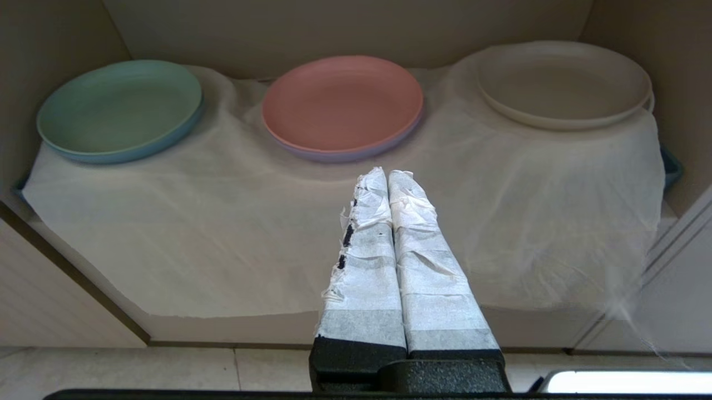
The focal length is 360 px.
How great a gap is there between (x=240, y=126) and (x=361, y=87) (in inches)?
6.71

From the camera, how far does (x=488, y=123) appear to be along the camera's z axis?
423 mm

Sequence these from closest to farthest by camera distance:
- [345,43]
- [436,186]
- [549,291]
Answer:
[436,186]
[549,291]
[345,43]

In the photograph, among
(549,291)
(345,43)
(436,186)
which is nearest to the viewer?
(436,186)

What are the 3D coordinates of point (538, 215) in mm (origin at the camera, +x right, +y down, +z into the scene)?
(205, 12, 406)

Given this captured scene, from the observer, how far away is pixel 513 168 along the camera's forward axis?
0.396 meters

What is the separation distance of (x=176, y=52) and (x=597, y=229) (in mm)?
695

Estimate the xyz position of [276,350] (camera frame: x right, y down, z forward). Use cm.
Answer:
(-16.1, 29.4, 72.3)

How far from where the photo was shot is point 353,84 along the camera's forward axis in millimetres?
495

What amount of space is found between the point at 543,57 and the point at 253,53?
46.3 centimetres

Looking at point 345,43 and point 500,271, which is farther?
point 345,43

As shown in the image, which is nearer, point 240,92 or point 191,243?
point 191,243

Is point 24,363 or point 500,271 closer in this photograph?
point 500,271

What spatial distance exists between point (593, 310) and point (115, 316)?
2.393ft

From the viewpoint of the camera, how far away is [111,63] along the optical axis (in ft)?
1.914

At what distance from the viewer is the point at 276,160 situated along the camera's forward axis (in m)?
0.392

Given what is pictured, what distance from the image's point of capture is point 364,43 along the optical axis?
2.010 ft

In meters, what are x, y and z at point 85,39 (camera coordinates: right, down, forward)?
(-0.404, -0.246, 0.532)

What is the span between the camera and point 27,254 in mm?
449

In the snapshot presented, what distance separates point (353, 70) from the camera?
1.635 ft

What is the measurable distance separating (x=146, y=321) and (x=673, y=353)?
0.927 m

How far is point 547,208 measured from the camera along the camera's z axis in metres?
0.404

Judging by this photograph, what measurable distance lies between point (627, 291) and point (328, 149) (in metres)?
0.419
